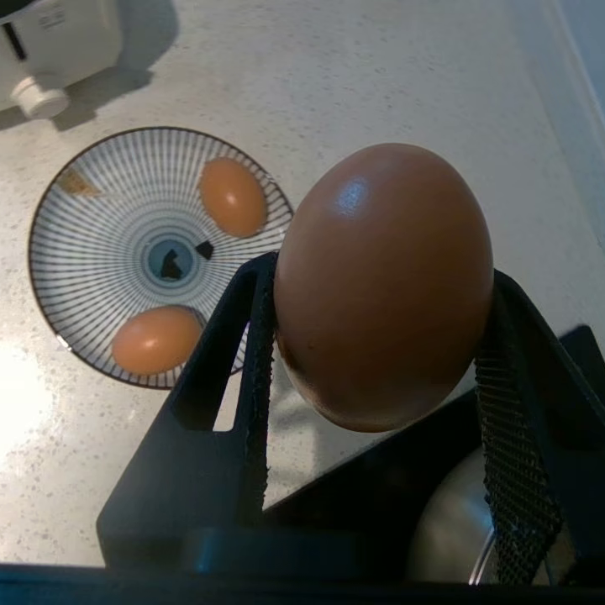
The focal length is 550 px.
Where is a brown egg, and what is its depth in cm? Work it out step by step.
Position in the image: (232, 196)
Edges: (214, 160), (251, 235)
Span in the image = sqrt((251 - 214)^2 + (235 - 160)^2) = 84 px
Physical span ≈ 5.6 cm
Distance from the camera = focal length * physical span / span in the image = 550 * 5.6 / 84 = 36.7 cm
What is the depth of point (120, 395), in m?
0.379
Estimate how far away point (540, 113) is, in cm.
47.8
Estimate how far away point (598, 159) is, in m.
0.482
